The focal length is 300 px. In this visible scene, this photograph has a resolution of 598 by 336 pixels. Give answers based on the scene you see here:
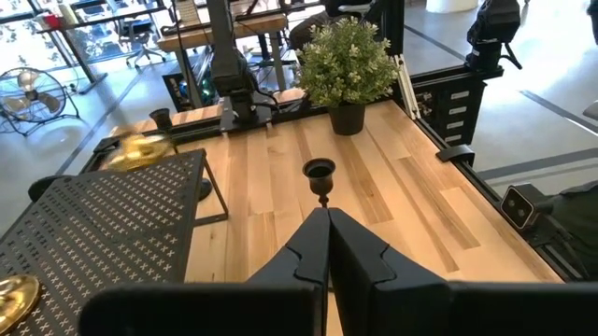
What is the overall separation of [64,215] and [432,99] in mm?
815

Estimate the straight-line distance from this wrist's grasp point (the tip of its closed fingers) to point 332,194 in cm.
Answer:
42.9

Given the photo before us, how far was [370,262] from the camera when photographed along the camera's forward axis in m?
0.07

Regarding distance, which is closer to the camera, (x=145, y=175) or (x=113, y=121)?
(x=145, y=175)

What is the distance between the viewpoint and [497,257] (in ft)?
1.27

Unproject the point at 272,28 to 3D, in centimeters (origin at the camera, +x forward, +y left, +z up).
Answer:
(219.4, 20.8, 103.6)

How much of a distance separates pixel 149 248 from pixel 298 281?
295mm

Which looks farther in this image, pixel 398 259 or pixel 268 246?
pixel 268 246

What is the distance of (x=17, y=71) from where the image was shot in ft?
10.76

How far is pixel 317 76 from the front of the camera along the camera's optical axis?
573 mm

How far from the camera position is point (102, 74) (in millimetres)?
4359

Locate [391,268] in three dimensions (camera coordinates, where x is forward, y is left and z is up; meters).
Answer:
(0.063, -0.019, -0.021)

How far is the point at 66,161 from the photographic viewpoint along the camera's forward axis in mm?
2588

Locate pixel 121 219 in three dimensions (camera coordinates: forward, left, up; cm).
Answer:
(34.8, 20.8, -5.7)

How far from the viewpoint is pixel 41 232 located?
0.35m

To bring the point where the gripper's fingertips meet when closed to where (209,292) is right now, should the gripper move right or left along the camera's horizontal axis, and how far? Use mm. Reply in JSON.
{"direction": "left", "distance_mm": 21}

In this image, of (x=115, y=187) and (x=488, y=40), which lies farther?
(x=488, y=40)

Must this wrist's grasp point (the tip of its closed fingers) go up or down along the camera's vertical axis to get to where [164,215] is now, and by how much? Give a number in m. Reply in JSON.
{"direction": "down", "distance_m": 0.032}

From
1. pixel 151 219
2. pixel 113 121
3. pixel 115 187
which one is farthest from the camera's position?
pixel 113 121

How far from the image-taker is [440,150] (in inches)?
23.09

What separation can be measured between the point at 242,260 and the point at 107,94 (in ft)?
14.01

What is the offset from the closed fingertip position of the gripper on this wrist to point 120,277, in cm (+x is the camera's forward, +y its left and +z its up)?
(17.0, 17.9, -8.1)

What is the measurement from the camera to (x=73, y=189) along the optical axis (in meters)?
0.41

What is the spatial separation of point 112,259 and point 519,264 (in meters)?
0.47

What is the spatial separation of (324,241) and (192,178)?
0.35 meters

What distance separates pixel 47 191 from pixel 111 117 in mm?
3289

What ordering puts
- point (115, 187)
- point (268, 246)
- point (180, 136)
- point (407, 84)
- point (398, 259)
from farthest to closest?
point (180, 136), point (407, 84), point (268, 246), point (115, 187), point (398, 259)
